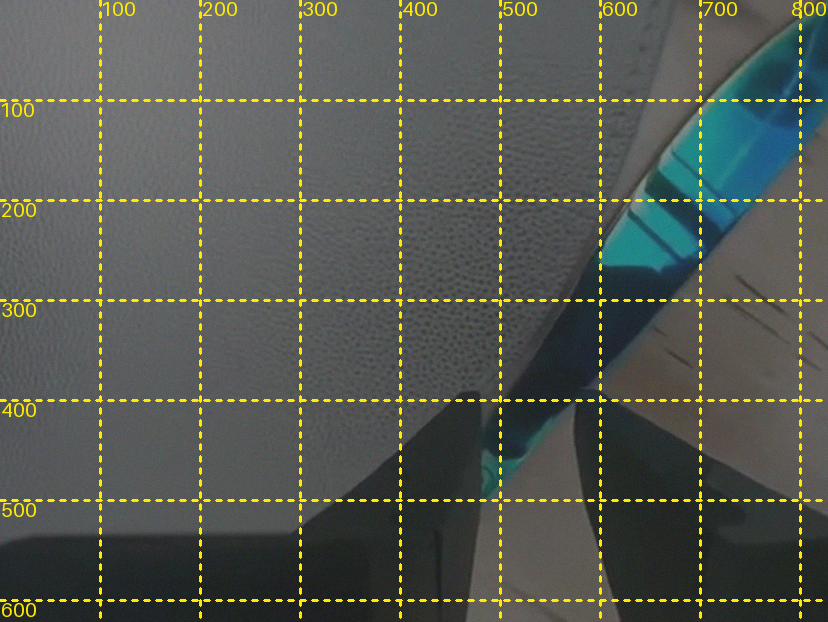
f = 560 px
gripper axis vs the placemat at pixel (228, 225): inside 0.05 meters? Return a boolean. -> False
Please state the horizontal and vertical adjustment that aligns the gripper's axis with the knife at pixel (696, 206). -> Right: 0.03 meters; up: 0.04 meters.
